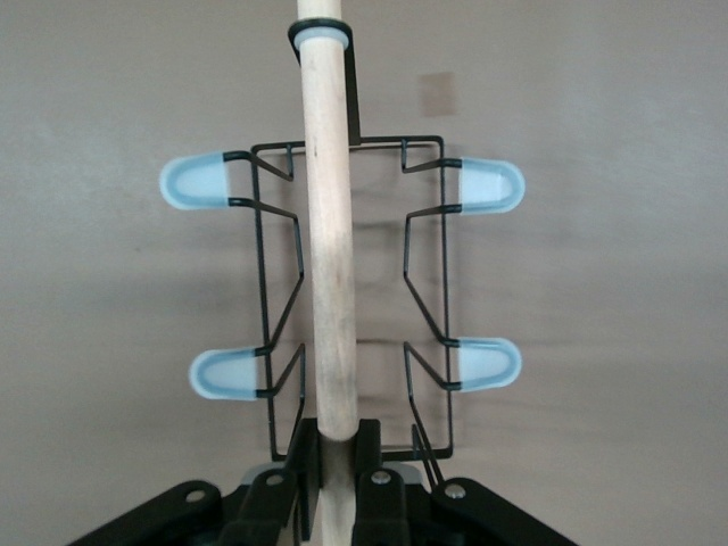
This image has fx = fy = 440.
**Question:** Depth estimate for the point at column 316, row 279, please.
[1] 29.1 cm
[2] 14.0 cm
**Answer:** [2]

**Question:** Say which is nearer to the lens: the point at column 141, row 513 or the point at column 334, row 454.
[1] the point at column 334, row 454
[2] the point at column 141, row 513
**Answer:** [2]

**Question:** Depth of the point at column 18, row 237 from the viewer?
[1] 239.9 cm
[2] 125.7 cm
[3] 65.8 cm
[4] 34.5 cm
**Answer:** [4]

**Question:** Say the depth of the point at column 139, row 172.
[1] 9.1 cm
[2] 63.4 cm
[3] 33.2 cm
[4] 17.3 cm
**Answer:** [3]

**Question:** Please determine how far apart the point at column 316, row 279 and the point at column 334, row 454 are.
[1] 3.1 cm
[2] 5.7 cm
**Answer:** [2]

